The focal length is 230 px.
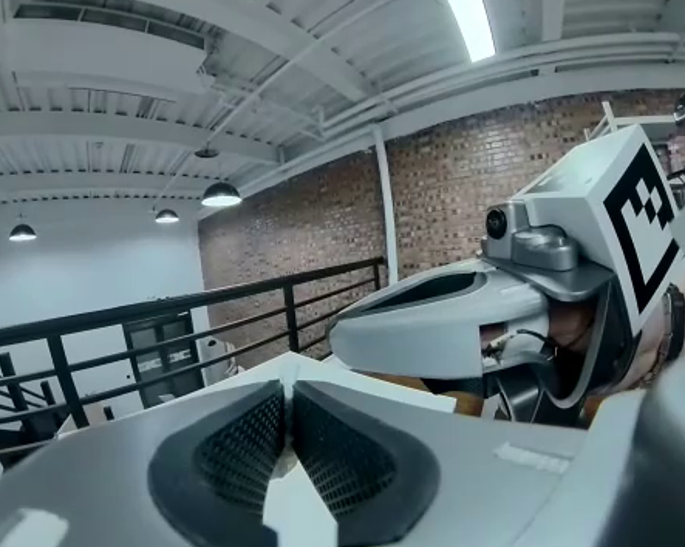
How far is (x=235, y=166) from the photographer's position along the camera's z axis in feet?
14.262

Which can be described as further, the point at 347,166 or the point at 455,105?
the point at 347,166

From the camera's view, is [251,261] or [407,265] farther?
[251,261]

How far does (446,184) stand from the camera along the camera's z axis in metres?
2.603

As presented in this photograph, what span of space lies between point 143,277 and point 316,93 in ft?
20.025

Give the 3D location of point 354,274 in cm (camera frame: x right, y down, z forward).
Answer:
(18.3, 1.1, 346.6)

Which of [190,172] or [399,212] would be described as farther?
[190,172]

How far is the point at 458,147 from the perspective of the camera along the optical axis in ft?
8.003

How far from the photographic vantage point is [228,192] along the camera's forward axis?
8.650 feet

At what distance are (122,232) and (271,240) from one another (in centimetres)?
422.3

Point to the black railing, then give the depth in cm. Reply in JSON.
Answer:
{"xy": [102, 343], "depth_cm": 389.6}

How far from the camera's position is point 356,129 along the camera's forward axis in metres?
2.948

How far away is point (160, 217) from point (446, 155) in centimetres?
544.4

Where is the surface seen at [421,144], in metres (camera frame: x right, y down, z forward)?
(0.999, -1.534, 2.650)

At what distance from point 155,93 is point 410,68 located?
2.628 m

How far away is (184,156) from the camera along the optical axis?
3.341 meters

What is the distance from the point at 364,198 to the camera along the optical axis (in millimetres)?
3176

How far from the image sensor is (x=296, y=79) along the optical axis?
2102 mm
